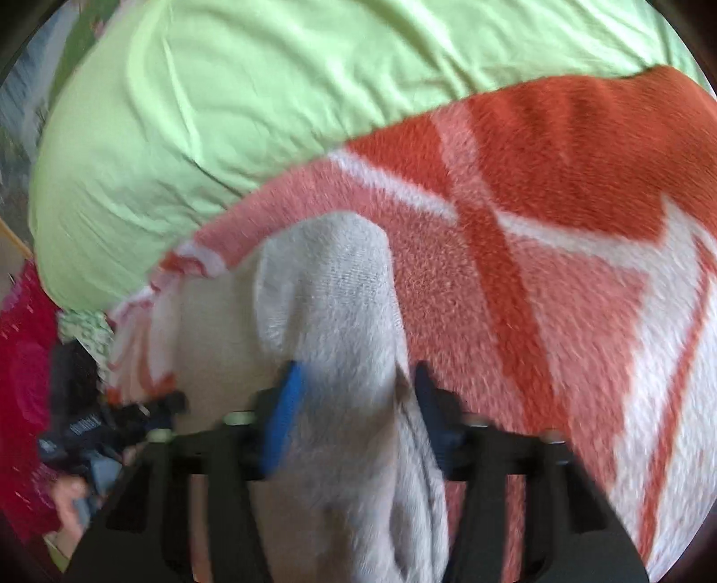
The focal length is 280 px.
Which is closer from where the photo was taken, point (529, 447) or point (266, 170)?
point (529, 447)

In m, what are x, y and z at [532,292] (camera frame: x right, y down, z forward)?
(0.096, -0.002, 0.128)

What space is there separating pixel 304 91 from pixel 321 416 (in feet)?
0.761

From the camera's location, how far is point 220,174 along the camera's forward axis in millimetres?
229

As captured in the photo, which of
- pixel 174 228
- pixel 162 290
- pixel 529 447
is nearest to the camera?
pixel 529 447

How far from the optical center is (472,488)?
0.165ft

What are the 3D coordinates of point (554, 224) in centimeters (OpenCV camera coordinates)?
(12.2, -4.4, 13.4)

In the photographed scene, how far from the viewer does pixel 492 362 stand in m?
0.128

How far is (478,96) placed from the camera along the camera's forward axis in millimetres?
165

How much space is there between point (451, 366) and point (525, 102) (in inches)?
8.26

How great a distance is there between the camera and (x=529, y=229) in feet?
0.468

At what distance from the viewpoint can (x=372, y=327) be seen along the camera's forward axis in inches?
4.96

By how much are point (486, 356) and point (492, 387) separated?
0.017 meters

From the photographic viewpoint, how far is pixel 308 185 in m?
0.232

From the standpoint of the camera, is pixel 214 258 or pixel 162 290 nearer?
pixel 214 258

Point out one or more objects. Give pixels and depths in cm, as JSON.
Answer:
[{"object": "pale grey sock", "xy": [341, 314], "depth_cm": 13.0}, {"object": "orange-and-white blanket", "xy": [560, 233], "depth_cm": 12.9}, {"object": "light green sheet", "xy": [224, 112], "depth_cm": 18.5}]

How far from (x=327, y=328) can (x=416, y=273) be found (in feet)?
0.250

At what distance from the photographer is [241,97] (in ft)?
0.584
